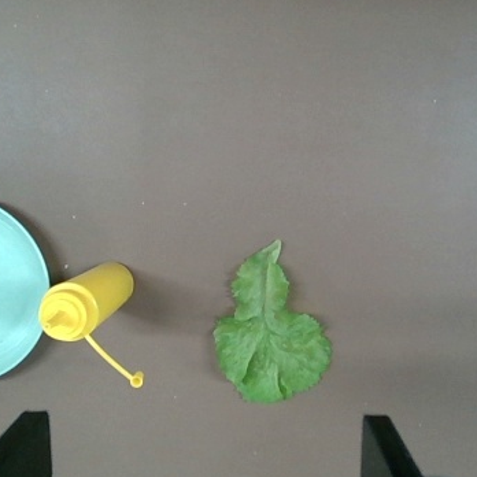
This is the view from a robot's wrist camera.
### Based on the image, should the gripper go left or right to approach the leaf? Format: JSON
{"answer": "right"}

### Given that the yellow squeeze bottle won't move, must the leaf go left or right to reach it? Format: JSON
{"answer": "left"}

